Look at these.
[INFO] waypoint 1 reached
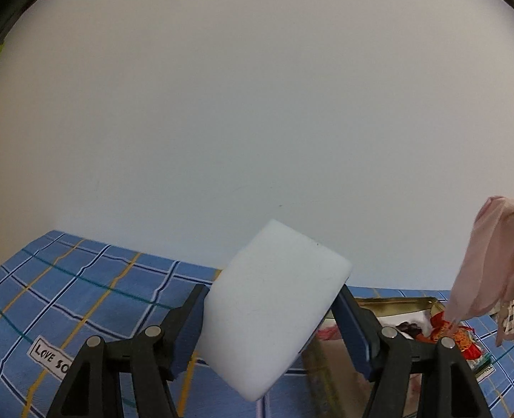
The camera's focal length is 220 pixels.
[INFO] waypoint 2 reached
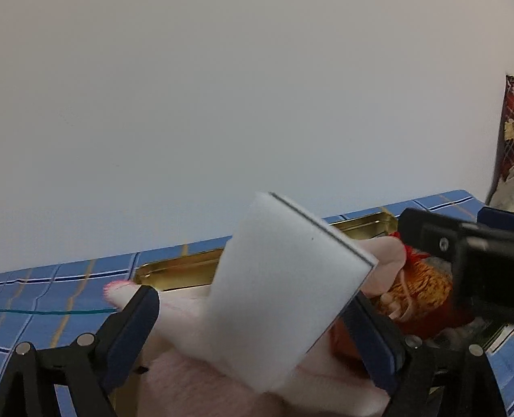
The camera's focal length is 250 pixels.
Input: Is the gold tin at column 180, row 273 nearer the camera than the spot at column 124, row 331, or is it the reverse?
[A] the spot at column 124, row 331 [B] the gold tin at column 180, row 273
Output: A
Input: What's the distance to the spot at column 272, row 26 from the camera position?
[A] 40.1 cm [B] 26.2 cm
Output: B
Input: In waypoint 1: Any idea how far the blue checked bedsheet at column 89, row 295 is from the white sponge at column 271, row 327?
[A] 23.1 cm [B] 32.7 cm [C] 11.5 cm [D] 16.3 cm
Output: B
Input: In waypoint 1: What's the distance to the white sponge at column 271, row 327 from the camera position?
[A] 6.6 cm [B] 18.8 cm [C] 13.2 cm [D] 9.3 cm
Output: D
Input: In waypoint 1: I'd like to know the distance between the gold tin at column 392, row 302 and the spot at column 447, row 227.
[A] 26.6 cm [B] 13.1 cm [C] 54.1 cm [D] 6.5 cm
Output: A
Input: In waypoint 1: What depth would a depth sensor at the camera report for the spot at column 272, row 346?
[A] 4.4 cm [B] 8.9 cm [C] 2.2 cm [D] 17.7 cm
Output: B
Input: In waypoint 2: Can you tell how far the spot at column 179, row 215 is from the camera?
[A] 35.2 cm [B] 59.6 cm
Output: A
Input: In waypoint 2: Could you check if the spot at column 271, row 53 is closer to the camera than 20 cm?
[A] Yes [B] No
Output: B
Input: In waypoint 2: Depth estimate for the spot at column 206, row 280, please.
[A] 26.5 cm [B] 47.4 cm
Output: A
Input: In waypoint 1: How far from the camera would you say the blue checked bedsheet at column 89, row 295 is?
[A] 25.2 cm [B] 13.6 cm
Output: A
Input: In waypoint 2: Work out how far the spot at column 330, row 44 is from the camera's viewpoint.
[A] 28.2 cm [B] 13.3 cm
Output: A
